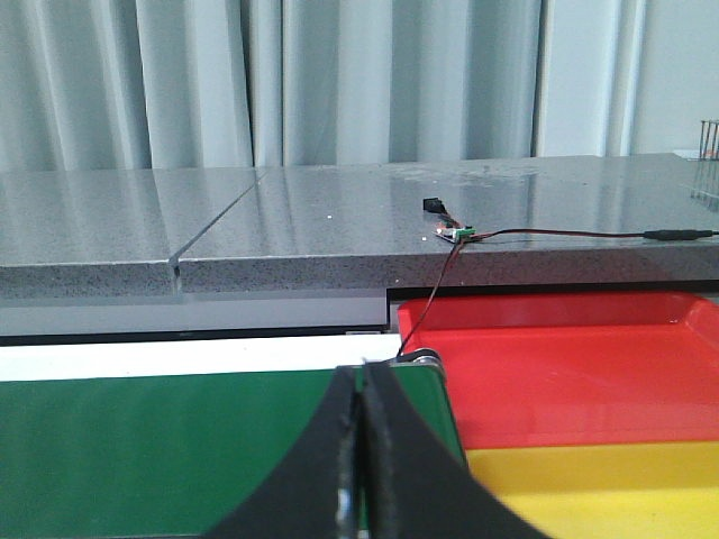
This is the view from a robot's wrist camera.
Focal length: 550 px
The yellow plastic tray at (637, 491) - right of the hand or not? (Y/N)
Y
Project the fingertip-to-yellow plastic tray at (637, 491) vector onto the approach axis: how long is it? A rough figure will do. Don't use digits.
nineteen centimetres
